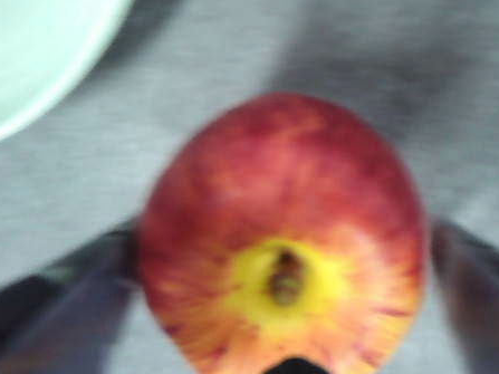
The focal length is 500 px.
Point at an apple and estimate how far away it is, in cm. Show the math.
Position in the image: (279, 179)
Edge pixels: (197, 134), (375, 368)
Size in pixels = √((375 - 197)² + (368 - 134)²) = 294 px
True size ≈ 6.3 cm
Depth = focal length × true size / size in pixels = 500 × 6.3 / 294 = 10.7 cm
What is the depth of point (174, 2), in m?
0.162
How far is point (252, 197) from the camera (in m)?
0.101
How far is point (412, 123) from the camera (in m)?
0.156
